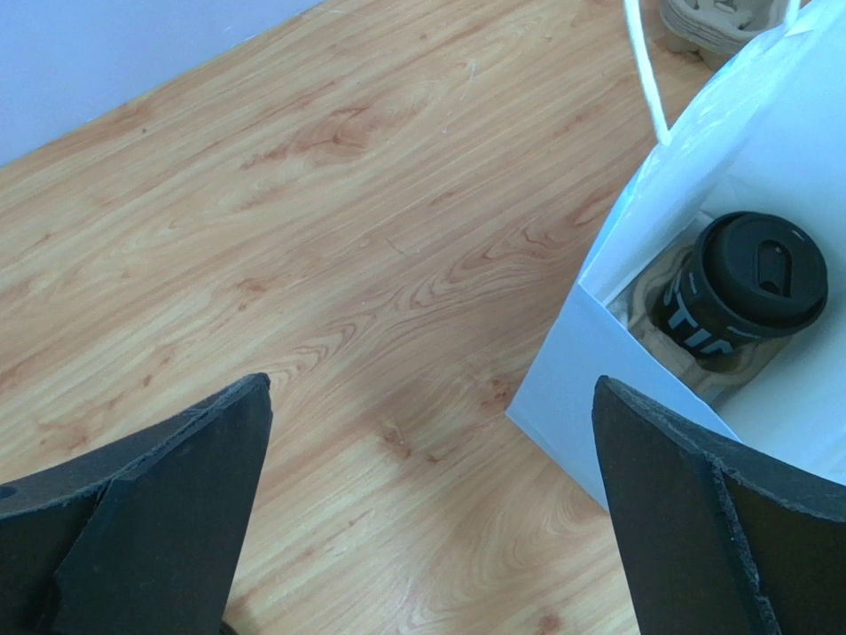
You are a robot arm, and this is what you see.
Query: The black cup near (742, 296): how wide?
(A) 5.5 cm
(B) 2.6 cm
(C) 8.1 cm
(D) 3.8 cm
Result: C
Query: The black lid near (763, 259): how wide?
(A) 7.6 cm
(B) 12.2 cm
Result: A
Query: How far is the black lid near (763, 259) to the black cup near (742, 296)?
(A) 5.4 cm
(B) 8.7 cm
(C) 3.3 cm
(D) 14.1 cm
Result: C
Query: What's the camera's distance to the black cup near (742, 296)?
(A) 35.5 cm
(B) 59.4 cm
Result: A
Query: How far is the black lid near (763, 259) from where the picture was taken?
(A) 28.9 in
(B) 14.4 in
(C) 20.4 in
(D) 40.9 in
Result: B
